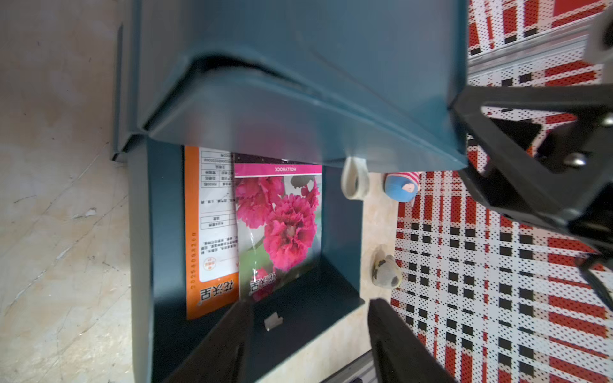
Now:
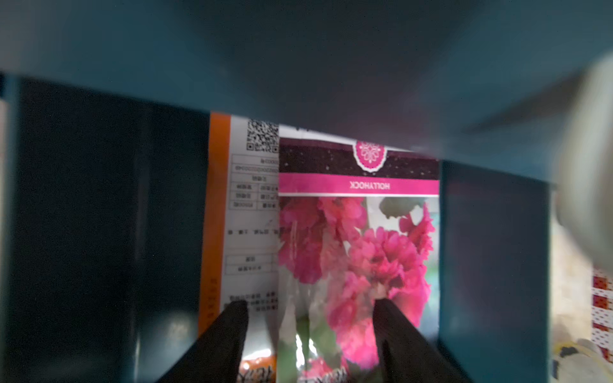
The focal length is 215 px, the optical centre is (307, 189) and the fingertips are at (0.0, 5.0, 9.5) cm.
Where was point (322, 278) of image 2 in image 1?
[261, 225]
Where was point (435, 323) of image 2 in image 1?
[319, 245]
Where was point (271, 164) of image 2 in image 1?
[227, 157]
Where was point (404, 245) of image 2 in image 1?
[303, 203]
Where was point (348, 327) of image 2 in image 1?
[276, 250]
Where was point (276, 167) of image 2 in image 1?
[231, 159]
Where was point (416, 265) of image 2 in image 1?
[310, 214]
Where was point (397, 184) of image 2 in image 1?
[300, 168]
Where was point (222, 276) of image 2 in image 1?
[199, 231]
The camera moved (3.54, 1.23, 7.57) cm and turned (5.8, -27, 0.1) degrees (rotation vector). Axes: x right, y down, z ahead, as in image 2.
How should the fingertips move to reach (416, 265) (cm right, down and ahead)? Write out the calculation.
Match in image 1: (310, 214)
Lens distortion: small, but non-square pixels can throw off triangulation
Estimated depth ≈ 13.3 cm
Right of the camera ≈ 6.8 cm
Down from the camera ≈ 4.4 cm
Offset = (right, down, depth) − fingertips = (6.8, 4.4, 13.3) − (0.0, 5.0, 9.5) = (6.8, -0.6, 3.8) cm
Between the fingers? no
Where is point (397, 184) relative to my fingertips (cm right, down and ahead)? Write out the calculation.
Match in image 1: (300, 168)
Lens distortion: small, but non-square pixels can throw off triangulation
Estimated depth ≈ 13.6 cm
Right of the camera = (x − centre x) × depth ÷ focal length = (397 − 307) × 13.6 ÷ 215 = 5.7 cm
Down from the camera = (y − centre y) × depth ÷ focal length = (184 − 189) × 13.6 ÷ 215 = -0.3 cm
Offset = (right, down, depth) − fingertips = (5.7, -0.3, 13.6) − (0.0, 5.0, 9.5) = (5.7, -5.3, 4.1) cm
Between the fingers? no
